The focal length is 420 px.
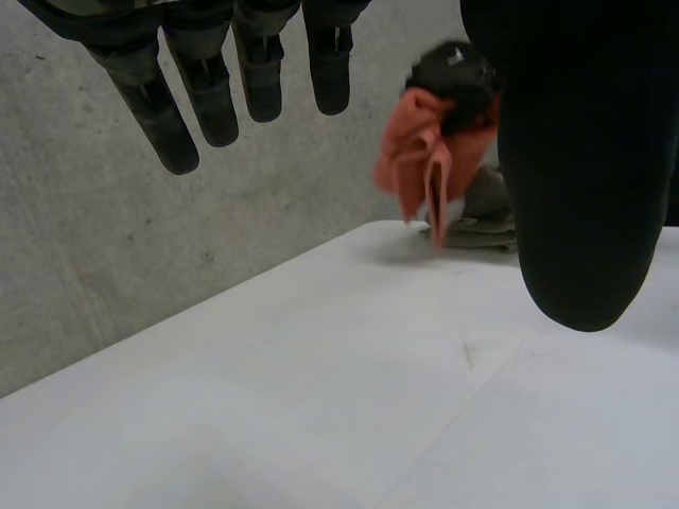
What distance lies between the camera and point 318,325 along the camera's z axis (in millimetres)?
560

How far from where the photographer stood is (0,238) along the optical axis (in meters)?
0.560

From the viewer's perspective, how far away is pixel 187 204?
0.728m

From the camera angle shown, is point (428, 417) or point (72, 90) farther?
point (72, 90)

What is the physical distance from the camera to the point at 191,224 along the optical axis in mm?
737

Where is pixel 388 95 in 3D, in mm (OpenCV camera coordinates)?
(122, -410, 1049)

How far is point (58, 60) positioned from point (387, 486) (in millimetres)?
683

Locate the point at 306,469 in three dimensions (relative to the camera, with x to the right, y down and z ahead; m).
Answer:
(-0.027, 0.168, 0.329)

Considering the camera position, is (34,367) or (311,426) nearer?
(311,426)

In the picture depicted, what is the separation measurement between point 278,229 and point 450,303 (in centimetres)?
44.0

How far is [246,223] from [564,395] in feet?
2.041

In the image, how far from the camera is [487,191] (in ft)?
2.183

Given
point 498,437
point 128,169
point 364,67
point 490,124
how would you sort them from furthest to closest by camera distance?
point 364,67
point 128,169
point 490,124
point 498,437

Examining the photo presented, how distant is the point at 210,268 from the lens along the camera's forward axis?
76.8cm

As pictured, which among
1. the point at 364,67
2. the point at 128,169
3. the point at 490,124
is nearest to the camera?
the point at 490,124

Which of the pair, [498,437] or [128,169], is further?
[128,169]

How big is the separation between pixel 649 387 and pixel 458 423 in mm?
155

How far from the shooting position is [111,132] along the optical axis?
63.8 cm

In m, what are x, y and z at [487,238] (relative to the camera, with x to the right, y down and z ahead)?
(0.237, -0.032, 0.670)

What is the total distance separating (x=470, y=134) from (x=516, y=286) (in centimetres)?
20.9

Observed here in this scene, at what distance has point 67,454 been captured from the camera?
415mm

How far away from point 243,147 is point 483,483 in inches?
26.97

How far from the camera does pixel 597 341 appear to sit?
0.400 m
